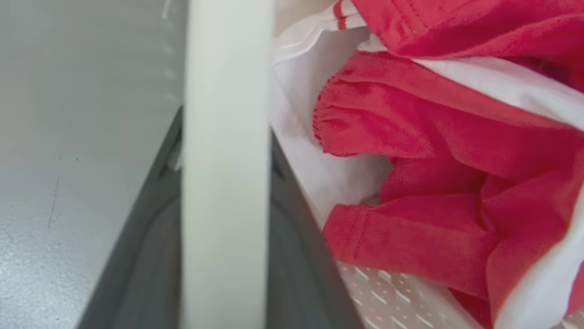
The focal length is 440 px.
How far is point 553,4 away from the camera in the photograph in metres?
0.17

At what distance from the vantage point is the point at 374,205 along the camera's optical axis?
9.06 inches

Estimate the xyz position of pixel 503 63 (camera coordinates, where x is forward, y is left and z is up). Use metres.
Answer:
(0.168, -0.075, 0.037)

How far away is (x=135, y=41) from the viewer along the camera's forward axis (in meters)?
0.18

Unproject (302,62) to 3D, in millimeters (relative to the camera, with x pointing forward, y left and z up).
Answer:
(198, -5, 46)

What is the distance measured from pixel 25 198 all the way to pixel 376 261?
16.2 centimetres

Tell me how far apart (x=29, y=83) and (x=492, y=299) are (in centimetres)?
21.0

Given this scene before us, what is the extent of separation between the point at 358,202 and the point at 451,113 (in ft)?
0.22

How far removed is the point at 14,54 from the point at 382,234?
0.600ft

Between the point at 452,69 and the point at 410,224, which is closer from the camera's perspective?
the point at 452,69

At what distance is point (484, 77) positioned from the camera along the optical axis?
0.535 feet

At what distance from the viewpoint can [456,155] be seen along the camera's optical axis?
0.20 meters

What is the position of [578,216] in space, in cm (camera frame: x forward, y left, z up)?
(16.1, -9.0, -1.6)

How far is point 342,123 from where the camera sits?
0.20 metres

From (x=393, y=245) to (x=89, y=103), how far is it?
0.15m

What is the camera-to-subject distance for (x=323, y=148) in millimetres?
206

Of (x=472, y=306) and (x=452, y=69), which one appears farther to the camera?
(x=472, y=306)

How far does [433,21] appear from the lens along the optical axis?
0.531 feet

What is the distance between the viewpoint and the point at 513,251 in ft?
0.61

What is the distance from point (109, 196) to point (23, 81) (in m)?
0.07
